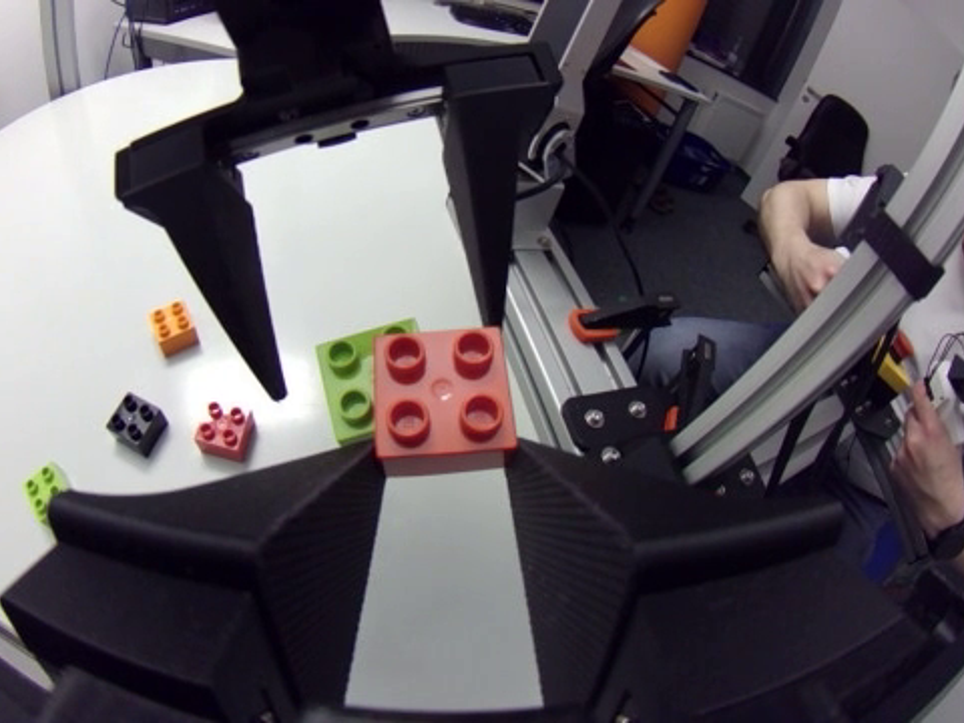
1. If a robot asked for the rightmost of the orange brick at pixel (171, 322) and the red square duplo brick at pixel (444, 408) picked the orange brick at pixel (171, 322), did it make a mistake?
yes
2. From the camera's view, is the claim 'the lime-green square brick at pixel (346, 354) is not left of the orange brick at pixel (171, 322)' mistaken?
no
3. If the camera faces along -z, as in OpenGL, which would have the larger z coordinate, the red square duplo brick at pixel (444, 408) or the orange brick at pixel (171, 322)?
the red square duplo brick
4. Is `depth(the red square duplo brick at pixel (444, 408)) - depth(the orange brick at pixel (171, 322))` positive or negative?
negative
